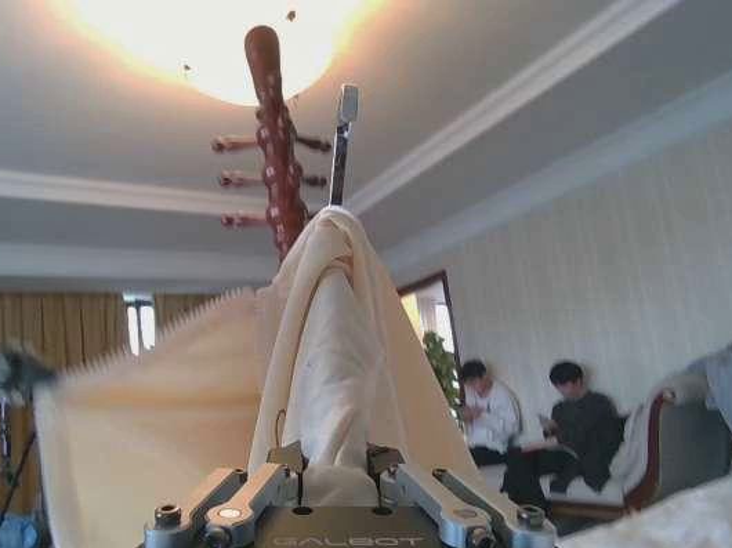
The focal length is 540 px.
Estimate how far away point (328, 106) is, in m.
2.991
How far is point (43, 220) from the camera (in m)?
3.746
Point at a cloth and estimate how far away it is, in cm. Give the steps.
Position in the image: (492, 431)
Opposite edges: (491, 388), (494, 450)
Apparent size = √((494 - 491)² + (450 - 388)²) = 62 px
True size ≈ 49.0 cm
Distance = focal length × true size / apparent size = 540 × 49.0 / 62 = 426.8 cm
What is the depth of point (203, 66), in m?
1.965
